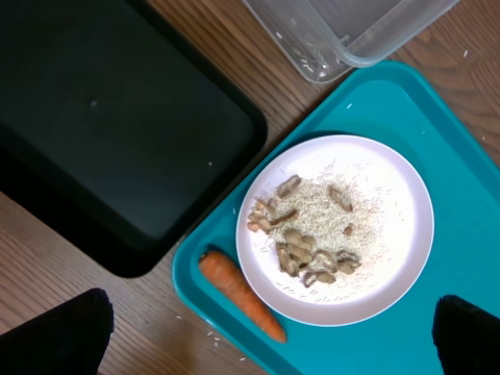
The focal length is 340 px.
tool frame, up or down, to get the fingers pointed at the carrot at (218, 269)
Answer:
down
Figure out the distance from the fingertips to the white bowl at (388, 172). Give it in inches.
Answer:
about 10.0 in
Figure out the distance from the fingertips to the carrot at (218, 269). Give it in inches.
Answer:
about 8.5 in
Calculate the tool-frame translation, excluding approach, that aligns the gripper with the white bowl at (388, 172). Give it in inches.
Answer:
right: 4.2 in and down: 2.1 in
